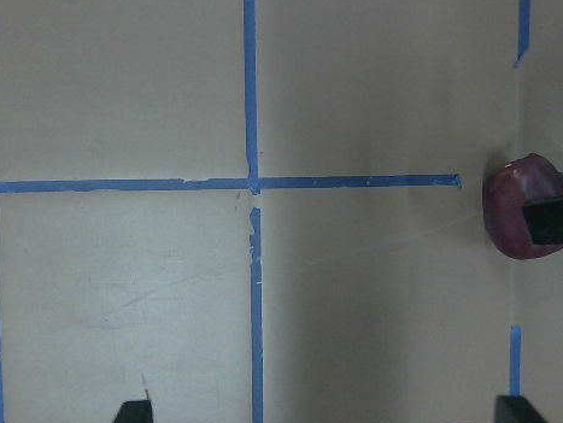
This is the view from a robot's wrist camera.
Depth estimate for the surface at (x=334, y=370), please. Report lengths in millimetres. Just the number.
517
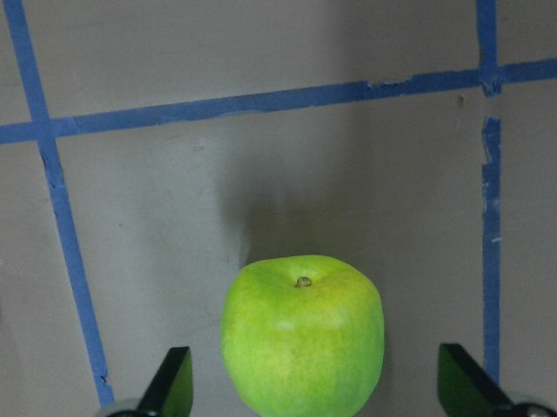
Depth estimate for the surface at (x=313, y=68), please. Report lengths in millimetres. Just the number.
206
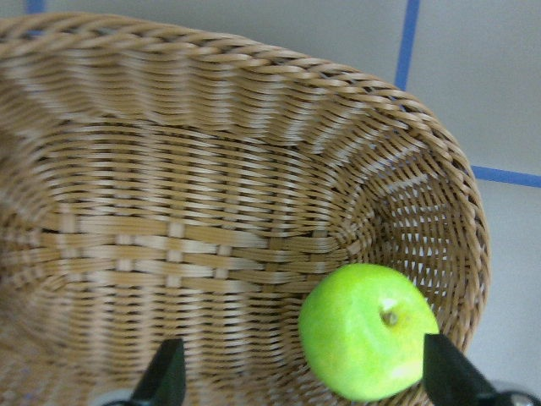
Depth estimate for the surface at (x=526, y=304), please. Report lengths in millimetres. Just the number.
354
